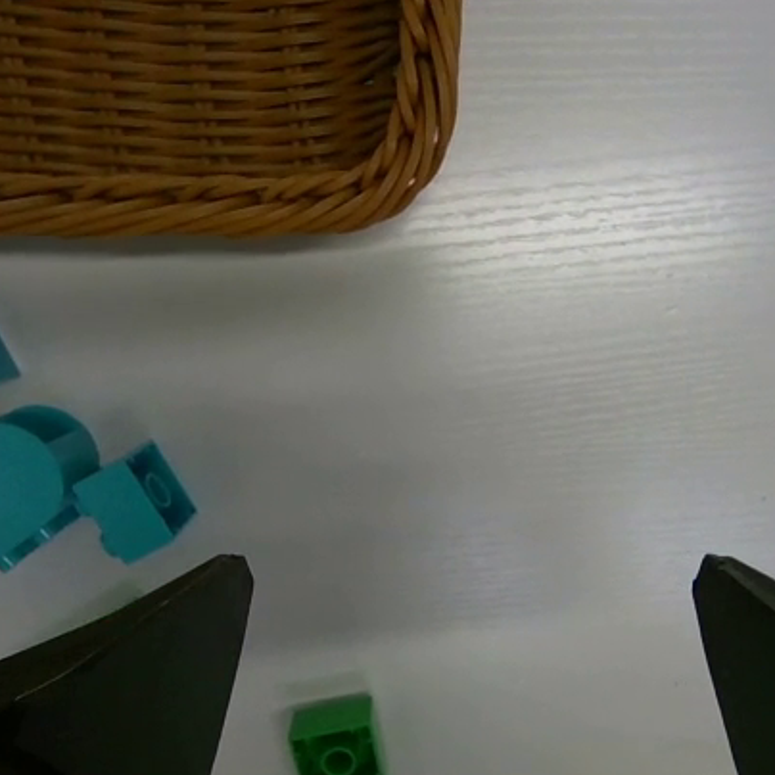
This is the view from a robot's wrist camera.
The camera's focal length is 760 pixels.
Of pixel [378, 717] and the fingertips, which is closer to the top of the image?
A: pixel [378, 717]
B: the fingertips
B

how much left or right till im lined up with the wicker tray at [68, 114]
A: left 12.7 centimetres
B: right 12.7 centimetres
A

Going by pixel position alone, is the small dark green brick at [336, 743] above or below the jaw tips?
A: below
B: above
A

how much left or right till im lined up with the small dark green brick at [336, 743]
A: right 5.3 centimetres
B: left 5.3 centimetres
B

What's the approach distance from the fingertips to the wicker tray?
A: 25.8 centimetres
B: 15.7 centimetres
B

